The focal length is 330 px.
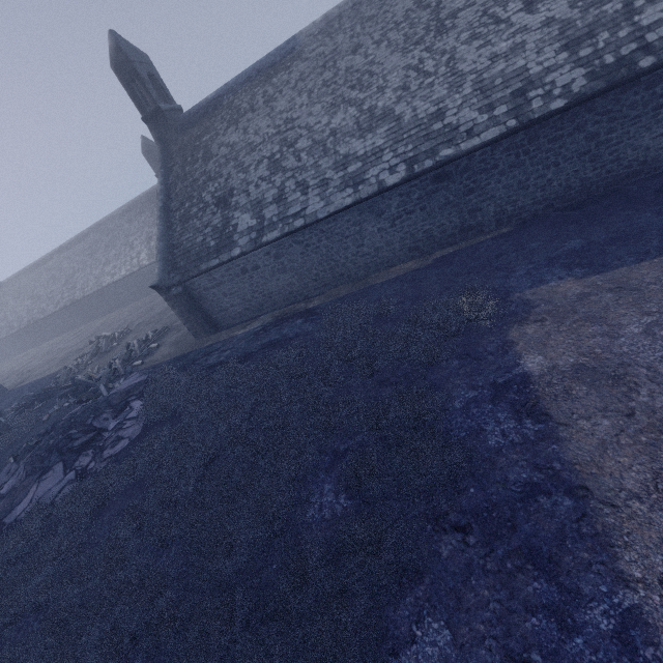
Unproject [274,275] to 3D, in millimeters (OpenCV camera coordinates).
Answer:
(-2427, -2383, 13992)

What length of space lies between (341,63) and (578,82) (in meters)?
8.37

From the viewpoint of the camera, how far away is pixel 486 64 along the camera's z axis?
10.4m

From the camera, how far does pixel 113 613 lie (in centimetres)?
543

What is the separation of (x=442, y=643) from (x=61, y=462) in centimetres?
1258

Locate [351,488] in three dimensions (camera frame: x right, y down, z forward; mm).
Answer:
(344, 2676, 5652)

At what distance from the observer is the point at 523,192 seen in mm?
10719

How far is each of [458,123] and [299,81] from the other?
24.3ft

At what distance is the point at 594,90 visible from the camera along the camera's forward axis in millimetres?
8945

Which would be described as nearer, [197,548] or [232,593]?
[232,593]

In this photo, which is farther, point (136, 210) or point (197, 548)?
point (136, 210)

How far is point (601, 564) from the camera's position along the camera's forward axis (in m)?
3.67

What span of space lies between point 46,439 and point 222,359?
708cm

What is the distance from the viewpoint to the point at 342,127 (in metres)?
12.4

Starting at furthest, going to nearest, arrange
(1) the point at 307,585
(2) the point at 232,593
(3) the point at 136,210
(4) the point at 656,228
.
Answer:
1. (3) the point at 136,210
2. (4) the point at 656,228
3. (2) the point at 232,593
4. (1) the point at 307,585

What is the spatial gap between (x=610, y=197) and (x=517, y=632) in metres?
11.5

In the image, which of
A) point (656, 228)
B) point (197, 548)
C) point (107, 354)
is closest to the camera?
point (197, 548)

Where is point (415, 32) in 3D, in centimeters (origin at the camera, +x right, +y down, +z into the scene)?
(302, -1068, 1185)

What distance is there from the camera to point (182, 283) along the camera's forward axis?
15.0m

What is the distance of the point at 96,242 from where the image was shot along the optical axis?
3903 cm

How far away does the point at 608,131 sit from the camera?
31.2 ft

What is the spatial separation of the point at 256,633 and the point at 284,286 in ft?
37.9

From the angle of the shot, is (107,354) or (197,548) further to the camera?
(107,354)
